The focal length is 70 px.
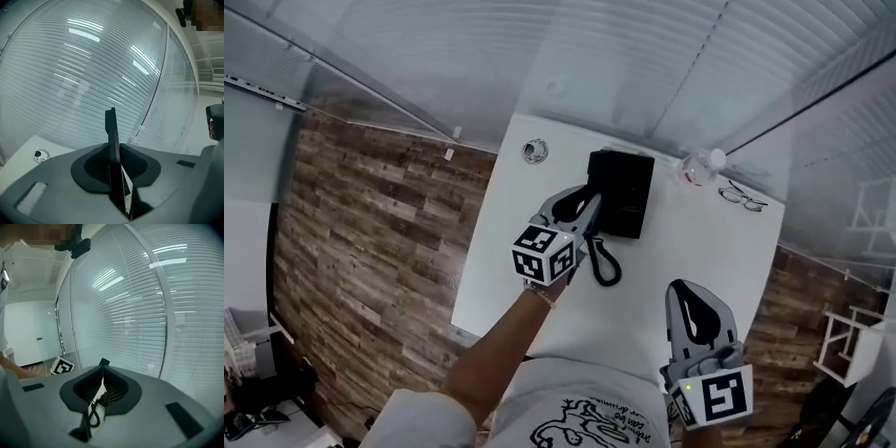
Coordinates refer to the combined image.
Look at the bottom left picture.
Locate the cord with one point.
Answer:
(93, 412)

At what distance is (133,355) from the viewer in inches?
15.34

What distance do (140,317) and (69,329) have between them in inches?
42.29

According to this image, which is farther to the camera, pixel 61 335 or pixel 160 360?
pixel 61 335

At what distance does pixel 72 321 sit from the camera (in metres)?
0.84

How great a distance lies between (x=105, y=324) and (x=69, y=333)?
0.86 metres

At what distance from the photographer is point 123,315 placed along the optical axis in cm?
38.4

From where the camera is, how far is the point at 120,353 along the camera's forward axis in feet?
1.48

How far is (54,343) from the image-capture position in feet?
6.48

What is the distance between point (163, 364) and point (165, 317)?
9.03 inches

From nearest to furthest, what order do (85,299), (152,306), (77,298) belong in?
(152,306) < (85,299) < (77,298)

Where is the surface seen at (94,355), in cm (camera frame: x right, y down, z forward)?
(-17.3, 19.9, 64.1)

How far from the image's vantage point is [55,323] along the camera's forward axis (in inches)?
76.57

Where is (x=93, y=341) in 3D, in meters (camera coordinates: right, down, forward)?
(-0.171, 0.052, 0.607)

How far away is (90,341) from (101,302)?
0.38 m

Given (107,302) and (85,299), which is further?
(85,299)

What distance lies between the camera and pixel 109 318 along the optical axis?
449 millimetres

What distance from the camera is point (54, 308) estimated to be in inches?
72.77
